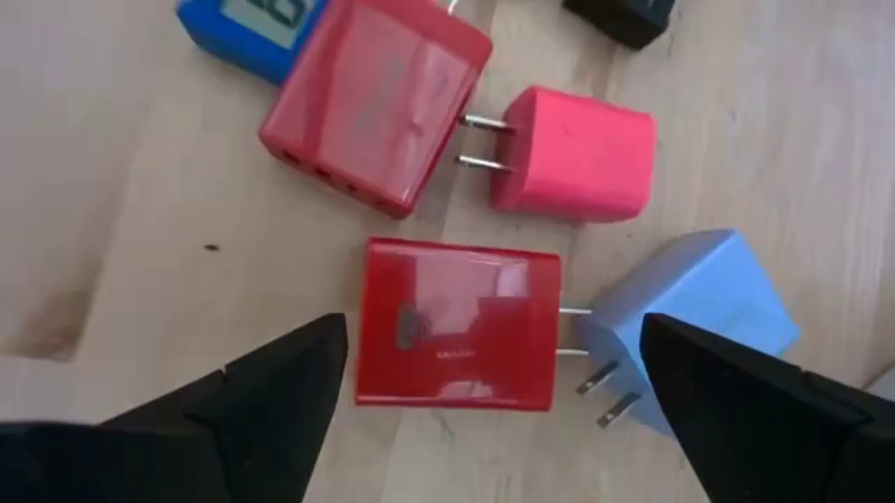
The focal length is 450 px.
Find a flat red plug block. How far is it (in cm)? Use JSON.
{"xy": [455, 324], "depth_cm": 11.8}
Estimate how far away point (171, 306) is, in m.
0.129
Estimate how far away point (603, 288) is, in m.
0.160
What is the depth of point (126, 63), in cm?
12.9
